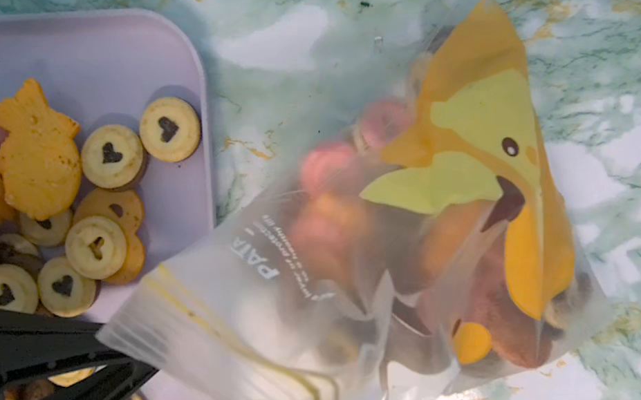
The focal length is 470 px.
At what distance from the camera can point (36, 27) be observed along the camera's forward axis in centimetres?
23.7

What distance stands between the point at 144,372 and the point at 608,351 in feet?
0.753

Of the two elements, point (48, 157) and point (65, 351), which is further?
point (48, 157)

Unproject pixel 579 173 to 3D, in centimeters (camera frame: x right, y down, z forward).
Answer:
(13.1, -1.2, 23.3)

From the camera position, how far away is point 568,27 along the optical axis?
22.8 centimetres

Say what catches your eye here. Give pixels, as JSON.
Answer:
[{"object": "bag", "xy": [424, 222]}]

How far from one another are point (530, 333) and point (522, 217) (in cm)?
5.2

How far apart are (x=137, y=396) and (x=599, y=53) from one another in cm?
29.0

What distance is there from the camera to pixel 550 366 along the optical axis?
0.796 feet

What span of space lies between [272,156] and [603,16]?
0.573 feet

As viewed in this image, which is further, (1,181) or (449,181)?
(1,181)

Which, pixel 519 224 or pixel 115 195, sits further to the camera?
pixel 115 195

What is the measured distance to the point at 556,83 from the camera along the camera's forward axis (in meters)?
0.230

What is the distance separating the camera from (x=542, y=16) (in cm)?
22.8

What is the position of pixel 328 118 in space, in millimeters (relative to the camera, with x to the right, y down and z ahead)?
(5, -39, 236)

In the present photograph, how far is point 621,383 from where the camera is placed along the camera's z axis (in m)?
0.241

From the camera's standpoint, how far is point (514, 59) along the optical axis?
0.201 meters

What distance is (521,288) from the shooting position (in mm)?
198
